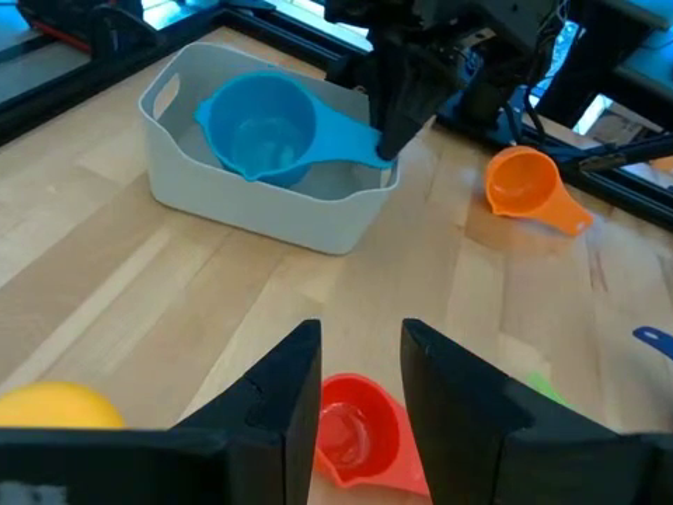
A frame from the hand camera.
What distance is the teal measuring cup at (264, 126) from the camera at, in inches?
Approximately 14.0 inches.
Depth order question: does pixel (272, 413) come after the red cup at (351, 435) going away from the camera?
No.
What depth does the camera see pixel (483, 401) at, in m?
Approximately 0.067 meters.
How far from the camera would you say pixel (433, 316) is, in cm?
Approximately 37.4 centimeters.
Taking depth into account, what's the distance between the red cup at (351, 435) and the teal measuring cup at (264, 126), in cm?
Approximately 23.4 centimeters.
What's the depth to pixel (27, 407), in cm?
Approximately 19.2 centimeters.
